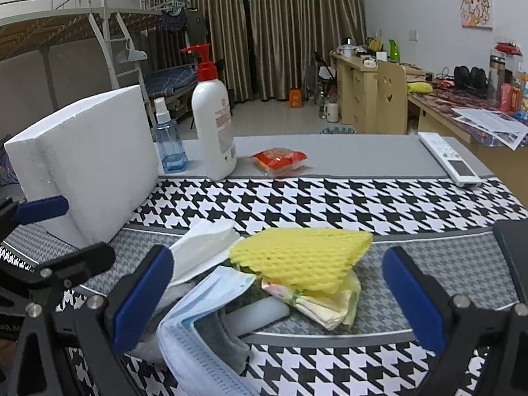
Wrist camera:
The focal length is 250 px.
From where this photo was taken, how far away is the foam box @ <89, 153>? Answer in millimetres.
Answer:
222 millimetres.
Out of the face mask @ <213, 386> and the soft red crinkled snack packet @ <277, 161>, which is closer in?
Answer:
The face mask.
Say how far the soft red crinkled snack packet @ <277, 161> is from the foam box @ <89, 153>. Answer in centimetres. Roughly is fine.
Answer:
26 centimetres.
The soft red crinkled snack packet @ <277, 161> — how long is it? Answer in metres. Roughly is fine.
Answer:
0.08 metres.
